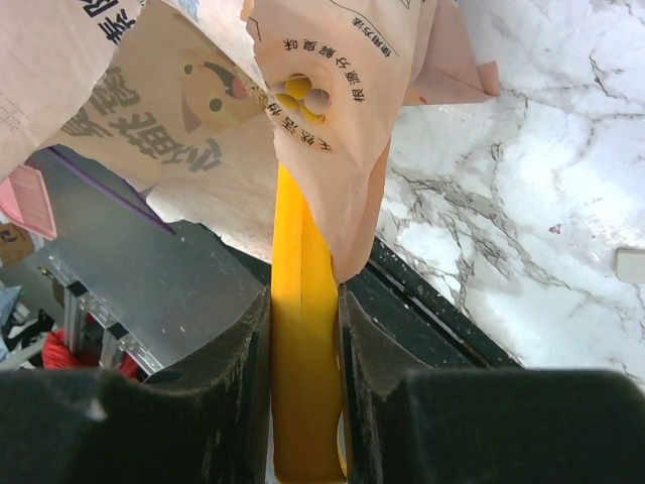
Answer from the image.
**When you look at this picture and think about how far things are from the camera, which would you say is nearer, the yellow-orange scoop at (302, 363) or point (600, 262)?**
the yellow-orange scoop at (302, 363)

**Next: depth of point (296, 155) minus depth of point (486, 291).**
-187 mm

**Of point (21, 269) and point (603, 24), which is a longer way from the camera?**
point (21, 269)

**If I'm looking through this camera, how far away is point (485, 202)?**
295 mm

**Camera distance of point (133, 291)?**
659 mm

